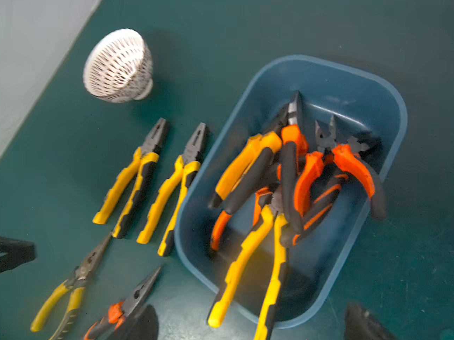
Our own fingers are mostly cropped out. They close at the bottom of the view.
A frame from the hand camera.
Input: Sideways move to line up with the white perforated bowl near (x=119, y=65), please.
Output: 218 mm left
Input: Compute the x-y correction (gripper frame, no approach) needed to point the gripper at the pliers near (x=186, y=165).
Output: 82 mm left, 33 mm down
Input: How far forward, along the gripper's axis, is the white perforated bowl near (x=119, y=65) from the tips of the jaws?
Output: 383 mm
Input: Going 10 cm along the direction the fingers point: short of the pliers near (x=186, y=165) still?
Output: yes
